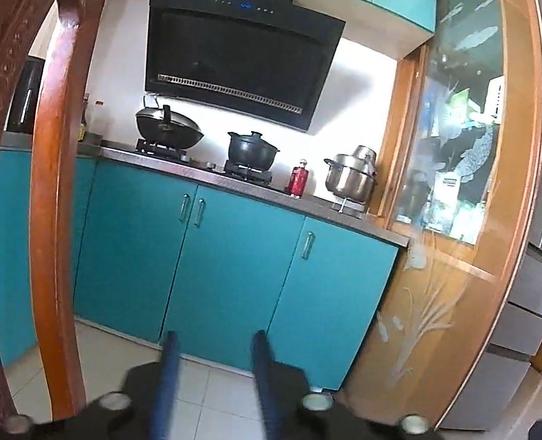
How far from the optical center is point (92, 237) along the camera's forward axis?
118.2cm

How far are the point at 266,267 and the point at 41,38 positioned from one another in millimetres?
1495

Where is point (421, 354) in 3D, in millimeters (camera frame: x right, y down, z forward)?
(509, 413, 924)

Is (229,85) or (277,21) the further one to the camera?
(229,85)

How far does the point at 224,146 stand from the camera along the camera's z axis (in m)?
1.65

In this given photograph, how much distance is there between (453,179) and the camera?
1076mm

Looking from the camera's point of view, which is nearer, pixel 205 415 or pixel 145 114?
pixel 205 415

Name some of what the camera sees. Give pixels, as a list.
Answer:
- glass sliding door (456, 193)

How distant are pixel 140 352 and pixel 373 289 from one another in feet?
3.31

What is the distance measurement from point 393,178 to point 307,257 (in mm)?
716

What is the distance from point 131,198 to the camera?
1181 millimetres

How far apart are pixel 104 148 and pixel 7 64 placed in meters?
1.14

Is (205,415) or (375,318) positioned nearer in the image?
(205,415)

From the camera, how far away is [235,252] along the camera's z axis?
1.23 metres

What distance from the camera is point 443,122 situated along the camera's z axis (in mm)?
1222

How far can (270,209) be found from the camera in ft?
4.01

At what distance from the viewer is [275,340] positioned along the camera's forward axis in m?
1.29

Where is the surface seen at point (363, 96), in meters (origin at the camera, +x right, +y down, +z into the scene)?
(0.546, -0.707, 1.727)
